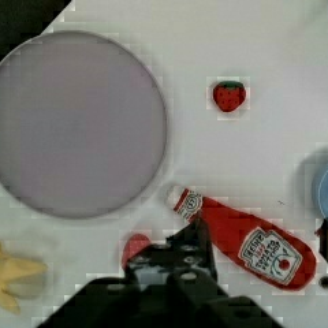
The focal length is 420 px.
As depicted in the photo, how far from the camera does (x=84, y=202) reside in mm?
564

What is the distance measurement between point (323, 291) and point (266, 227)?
12.2 centimetres

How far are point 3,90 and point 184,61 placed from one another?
23.9cm

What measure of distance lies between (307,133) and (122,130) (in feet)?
0.833

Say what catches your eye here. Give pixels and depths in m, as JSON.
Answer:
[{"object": "Ketchup", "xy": [248, 239], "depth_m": 0.532}, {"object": "bench", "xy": [271, 82], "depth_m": 0.571}]

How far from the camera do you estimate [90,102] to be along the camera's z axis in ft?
1.896

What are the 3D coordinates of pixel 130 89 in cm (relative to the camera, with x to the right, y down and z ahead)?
(-4.6, -10.2, 57.9)

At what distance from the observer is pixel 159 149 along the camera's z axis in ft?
1.875

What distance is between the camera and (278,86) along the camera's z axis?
57.0cm

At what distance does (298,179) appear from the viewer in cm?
56.7

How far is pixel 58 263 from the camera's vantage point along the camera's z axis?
57.1 centimetres

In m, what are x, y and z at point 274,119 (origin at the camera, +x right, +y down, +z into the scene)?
(0.150, -0.061, 0.569)

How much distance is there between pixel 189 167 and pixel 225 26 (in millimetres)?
200

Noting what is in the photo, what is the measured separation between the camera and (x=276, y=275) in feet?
1.731

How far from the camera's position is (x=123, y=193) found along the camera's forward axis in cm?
56.4
